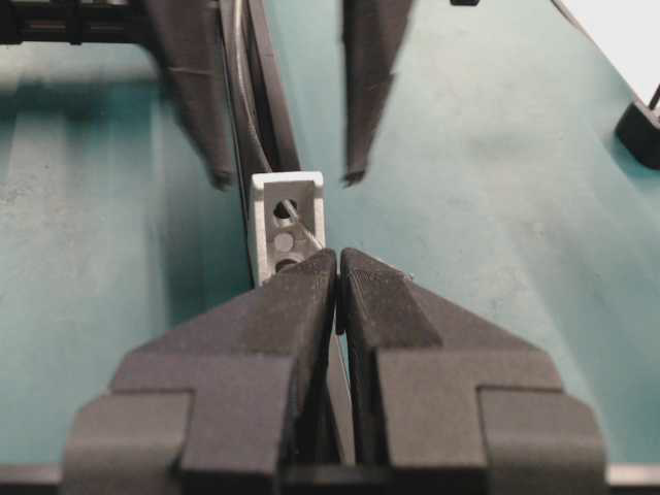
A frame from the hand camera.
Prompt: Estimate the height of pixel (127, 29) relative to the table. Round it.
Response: ~2 centimeters.

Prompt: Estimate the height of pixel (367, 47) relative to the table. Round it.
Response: ~8 centimeters.

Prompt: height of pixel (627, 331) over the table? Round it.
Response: ~0 centimeters.

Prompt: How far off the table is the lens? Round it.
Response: ~18 centimeters.

